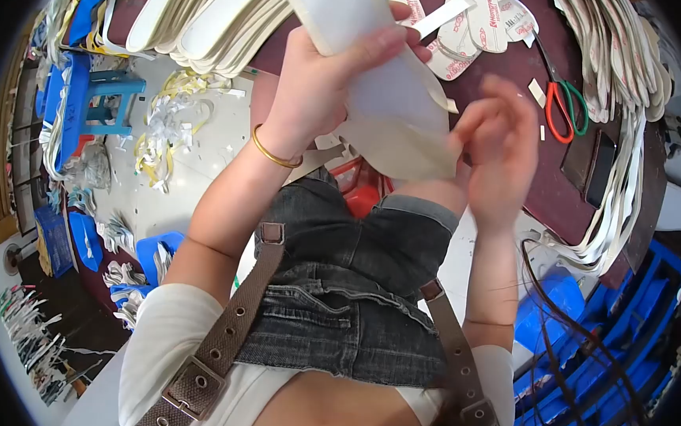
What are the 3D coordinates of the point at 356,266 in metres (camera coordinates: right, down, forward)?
(0.024, 0.078, 0.347)

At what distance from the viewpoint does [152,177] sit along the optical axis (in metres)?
1.10

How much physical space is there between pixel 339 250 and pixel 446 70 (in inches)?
11.90

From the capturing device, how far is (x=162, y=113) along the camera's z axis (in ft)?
3.08

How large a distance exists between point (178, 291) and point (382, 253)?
0.29 meters

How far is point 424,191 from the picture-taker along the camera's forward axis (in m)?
0.42

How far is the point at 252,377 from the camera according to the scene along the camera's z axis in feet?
0.45

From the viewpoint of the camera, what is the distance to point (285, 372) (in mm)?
153

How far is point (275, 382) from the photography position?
0.466 feet

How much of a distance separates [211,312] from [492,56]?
0.46m

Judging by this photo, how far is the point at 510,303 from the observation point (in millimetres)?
246

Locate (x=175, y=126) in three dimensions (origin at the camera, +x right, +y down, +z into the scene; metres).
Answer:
(-0.883, -0.464, 1.016)

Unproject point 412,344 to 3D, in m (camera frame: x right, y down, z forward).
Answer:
(0.065, 0.120, 0.190)

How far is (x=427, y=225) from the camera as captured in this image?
1.417 feet

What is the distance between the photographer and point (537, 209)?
1.124 ft
